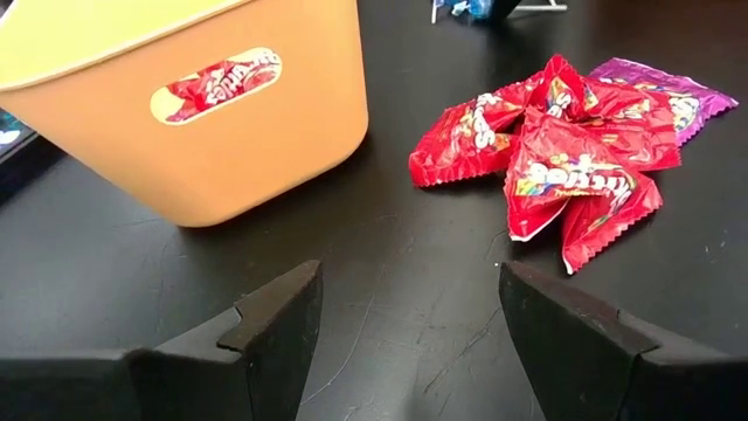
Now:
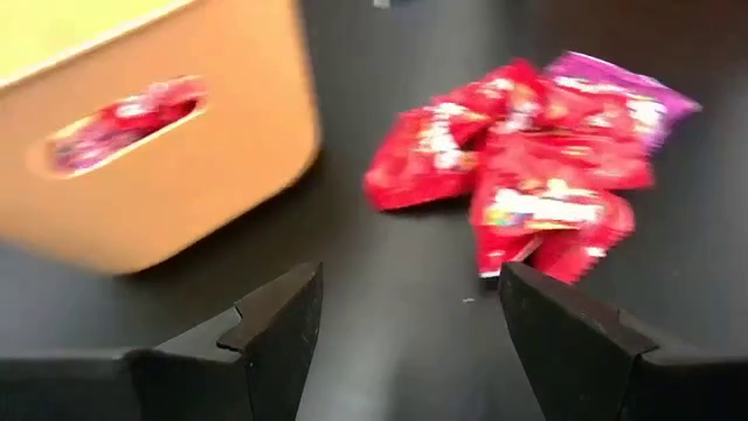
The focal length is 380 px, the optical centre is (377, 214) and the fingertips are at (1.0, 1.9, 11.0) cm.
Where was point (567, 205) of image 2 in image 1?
[594, 177]
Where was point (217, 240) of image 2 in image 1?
[278, 204]
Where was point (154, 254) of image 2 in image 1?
[224, 211]
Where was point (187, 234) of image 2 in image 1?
[254, 196]
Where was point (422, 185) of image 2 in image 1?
[461, 163]
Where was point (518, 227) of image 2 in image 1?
[547, 196]
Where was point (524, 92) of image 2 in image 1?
[560, 86]
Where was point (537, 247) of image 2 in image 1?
[564, 213]
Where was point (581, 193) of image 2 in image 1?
[607, 167]
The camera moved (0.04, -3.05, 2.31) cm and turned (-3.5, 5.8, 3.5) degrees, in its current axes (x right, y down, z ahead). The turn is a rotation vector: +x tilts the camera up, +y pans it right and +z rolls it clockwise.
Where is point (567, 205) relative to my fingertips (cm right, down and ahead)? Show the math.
Same point in image 1: (594, 177)
Lens distortion: small
Without the rotation = (594, 177) rotated by (3.5, -5.8, -3.5) degrees = (544, 144)
Shift in y = 144 - 205 = -61 px
Pixels from centre = 144 - 214 = -70 px
Depth = (focal length · move down - pixels from centre · move ahead) / shift = (380 · (-3.05) - (-70) · 2.31) / (-61) = (-1159 - (-161.7)) / (-61) = -997.3 / (-61) = 16.3 cm
Right of the camera = (x - centre x) · depth / focal length = (567 - 377) · 16.3 / 380 = 8.2 cm
Down from the camera = (y - centre y) · depth / focal length = (205 - 214) · 16.3 / 380 = -0.4 cm
From the fingertips = (right, down, depth) - fingertips = (8.2, -0.4, 16.3) - (1.0, 1.9, 11.0) = (7.2, -2.3, 5.3) cm
Is that point where the fingertips would close? no
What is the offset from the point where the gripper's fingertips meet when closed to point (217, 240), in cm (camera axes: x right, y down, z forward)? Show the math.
Same point in image 1: (278, 204)
Lens distortion: small
Without the rotation = (278, 204) rotated by (3.5, -5.8, -3.5) degrees = (234, 187)
Shift in y = 187 - 240 = -53 px
Pixels from centre = 187 - 214 = -27 px
Depth = (focal length · move down - pixels from centre · move ahead) / shift = (380 · (-3.05) - (-27) · 2.31) / (-53) = (-1159 - (-62.37)) / (-53) = -1096.63 / (-53) = 20.7 cm
Right of the camera = (x - centre x) · depth / focal length = (217 - 377) · 20.7 / 380 = -8.7 cm
Down from the camera = (y - centre y) · depth / focal length = (240 - 214) · 20.7 / 380 = 1.4 cm
From the fingertips = (right, down, depth) - fingertips = (-8.7, 1.4, 20.7) - (1.0, 1.9, 11.0) = (-9.7, -0.5, 9.7) cm
Is that point where the fingertips would close? no
